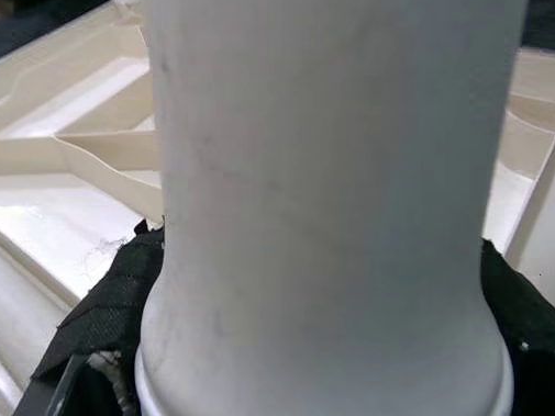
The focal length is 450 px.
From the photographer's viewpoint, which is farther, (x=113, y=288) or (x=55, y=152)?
(x=55, y=152)

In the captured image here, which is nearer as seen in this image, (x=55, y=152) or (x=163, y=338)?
(x=163, y=338)

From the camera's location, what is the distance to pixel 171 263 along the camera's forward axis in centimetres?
6.3

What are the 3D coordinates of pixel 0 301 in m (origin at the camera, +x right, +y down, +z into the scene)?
(-0.145, 0.049, 0.230)

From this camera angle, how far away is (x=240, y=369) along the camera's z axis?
0.191 feet

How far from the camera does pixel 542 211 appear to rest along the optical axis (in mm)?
238

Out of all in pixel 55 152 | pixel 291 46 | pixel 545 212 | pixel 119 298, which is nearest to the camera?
pixel 291 46

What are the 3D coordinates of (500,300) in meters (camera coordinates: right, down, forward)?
(0.035, 0.015, 0.072)

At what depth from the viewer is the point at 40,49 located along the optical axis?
1.347 ft

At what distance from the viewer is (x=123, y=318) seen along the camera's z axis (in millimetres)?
65

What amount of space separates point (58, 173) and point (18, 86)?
131 millimetres

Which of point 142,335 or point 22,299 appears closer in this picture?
point 142,335

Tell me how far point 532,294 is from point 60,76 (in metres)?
0.43

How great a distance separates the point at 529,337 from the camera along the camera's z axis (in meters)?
0.07

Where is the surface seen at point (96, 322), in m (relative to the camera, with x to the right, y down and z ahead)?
(-0.026, 0.017, 0.065)

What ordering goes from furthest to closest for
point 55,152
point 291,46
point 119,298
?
1. point 55,152
2. point 119,298
3. point 291,46

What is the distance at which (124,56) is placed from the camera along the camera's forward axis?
42.9 centimetres

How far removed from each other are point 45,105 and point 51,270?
0.19 m

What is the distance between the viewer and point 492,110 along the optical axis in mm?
57

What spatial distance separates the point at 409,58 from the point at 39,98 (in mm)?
415

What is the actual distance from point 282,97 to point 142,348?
0.04 meters

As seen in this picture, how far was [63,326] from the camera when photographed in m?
0.07

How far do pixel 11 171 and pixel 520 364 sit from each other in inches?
13.90
